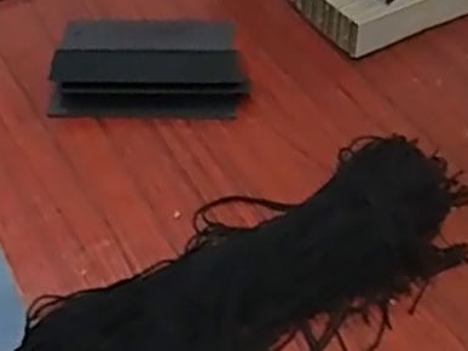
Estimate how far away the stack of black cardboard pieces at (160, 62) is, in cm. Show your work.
Endpoints: (49, 71), (246, 75)
Actual size ≈ 13.7 cm
Apparent size = √((246 - 49)² + (75 - 71)²) = 197 px
Focal length ≈ 780 px
Depth = focal length × actual size / apparent size = 780 × 13.7 / 197 = 54.2 cm
